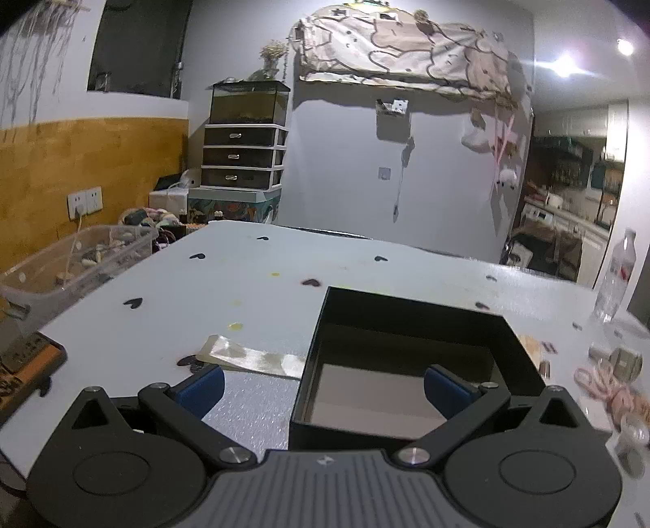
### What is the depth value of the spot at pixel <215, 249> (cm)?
55.1 cm.

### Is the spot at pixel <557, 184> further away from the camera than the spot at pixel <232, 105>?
Yes.

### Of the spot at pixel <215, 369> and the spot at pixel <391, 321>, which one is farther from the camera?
The spot at pixel <391, 321>.

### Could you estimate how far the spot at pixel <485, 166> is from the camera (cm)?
115.4 cm.

